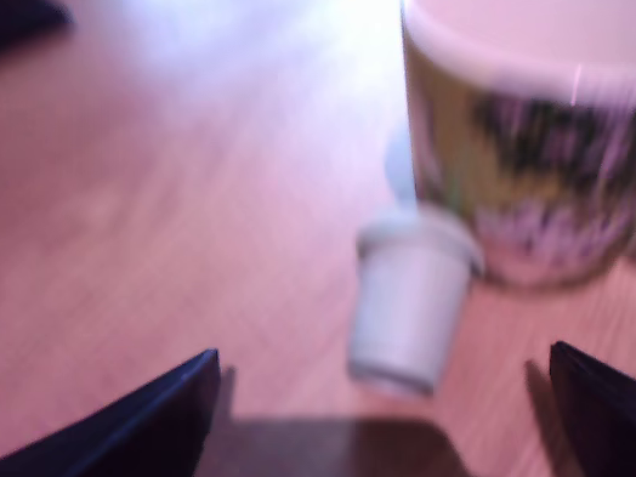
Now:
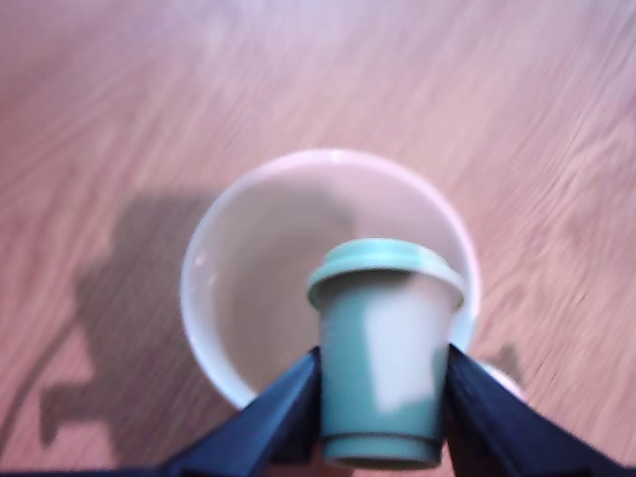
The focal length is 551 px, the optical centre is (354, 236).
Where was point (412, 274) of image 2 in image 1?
moved
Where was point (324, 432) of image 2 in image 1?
on the gripper
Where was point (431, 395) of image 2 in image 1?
moved
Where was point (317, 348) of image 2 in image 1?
on the gripper
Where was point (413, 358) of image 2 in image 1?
moved
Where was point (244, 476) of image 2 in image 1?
on the gripper
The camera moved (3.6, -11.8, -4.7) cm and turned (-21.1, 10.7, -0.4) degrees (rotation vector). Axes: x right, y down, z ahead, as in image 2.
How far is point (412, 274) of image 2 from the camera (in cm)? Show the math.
In image 1: it moved, so can't triangulate
Depth ≈ 10.9 cm
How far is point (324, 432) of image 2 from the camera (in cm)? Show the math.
In image 1: it moves with the camera, so can't triangulate
Depth ≈ 10.6 cm
